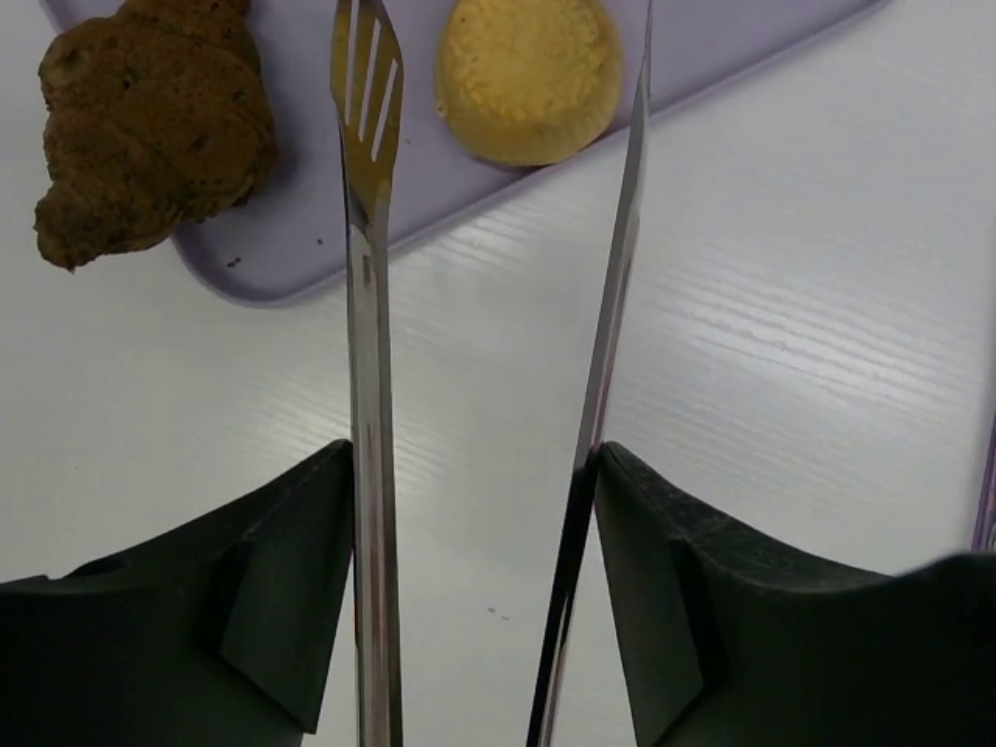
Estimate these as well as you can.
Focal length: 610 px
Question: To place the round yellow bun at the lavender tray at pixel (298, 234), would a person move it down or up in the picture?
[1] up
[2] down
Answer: [2]

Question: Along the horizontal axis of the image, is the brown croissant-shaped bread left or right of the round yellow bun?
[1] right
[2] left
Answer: [2]

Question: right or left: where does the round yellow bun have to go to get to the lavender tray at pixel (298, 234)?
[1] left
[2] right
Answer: [1]

